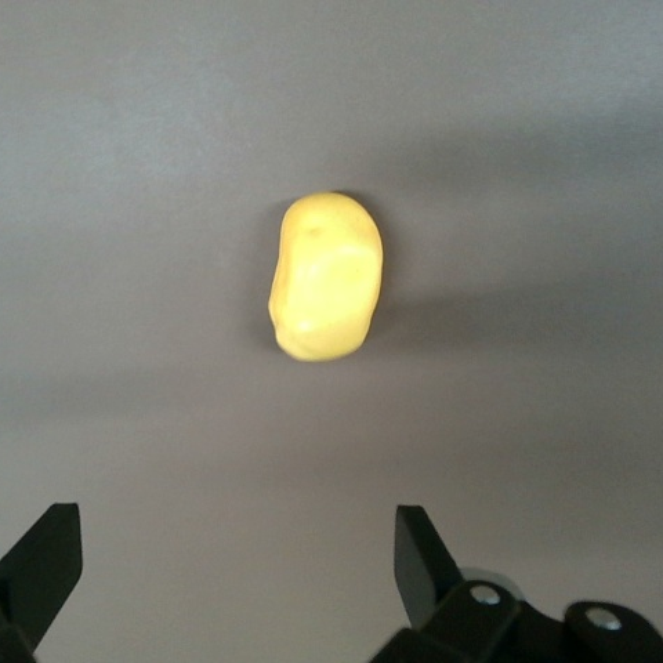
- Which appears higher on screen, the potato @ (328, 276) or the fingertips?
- The potato @ (328, 276).
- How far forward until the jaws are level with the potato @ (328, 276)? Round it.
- About 11 centimeters.
